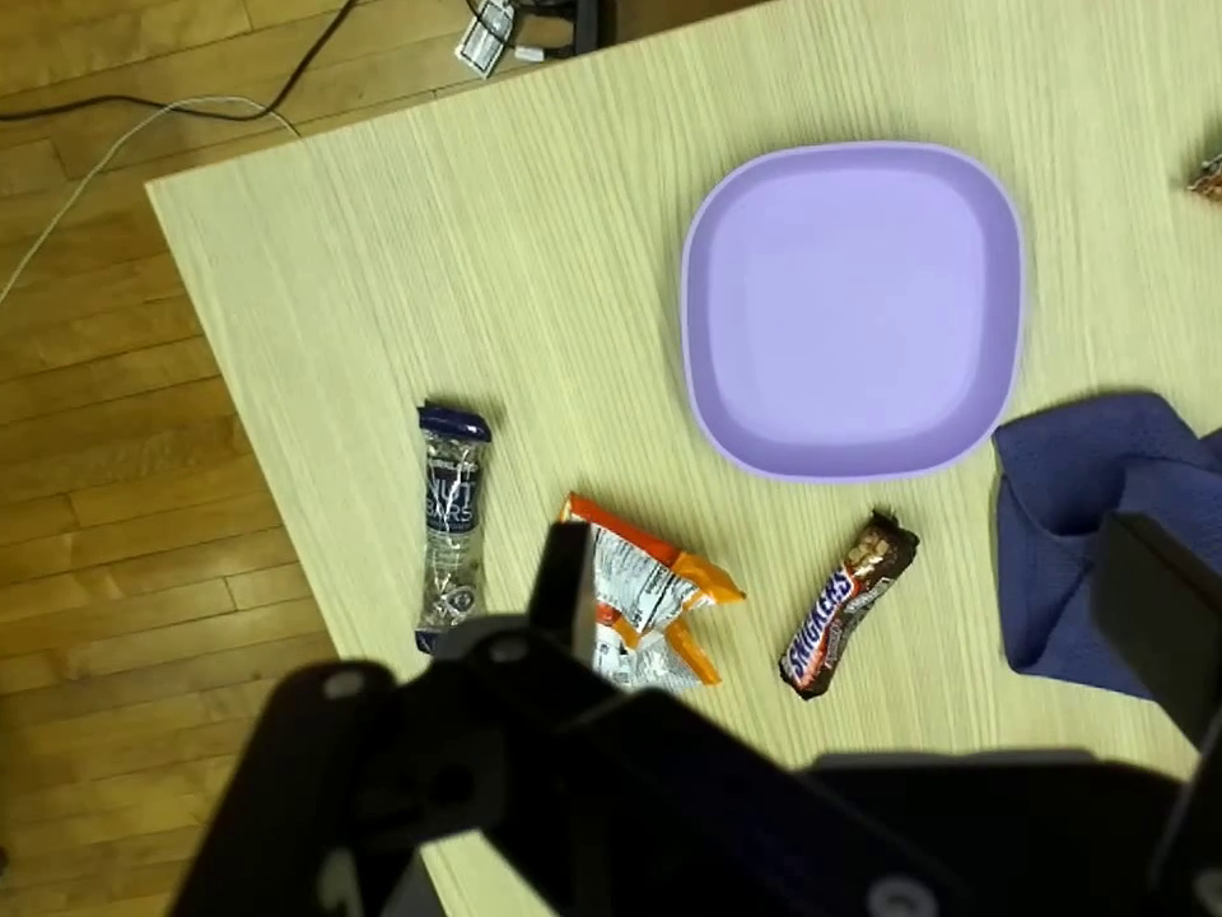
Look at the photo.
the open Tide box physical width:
can't see any open Tide box
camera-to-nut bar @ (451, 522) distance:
0.556 metres
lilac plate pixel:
(854, 306)
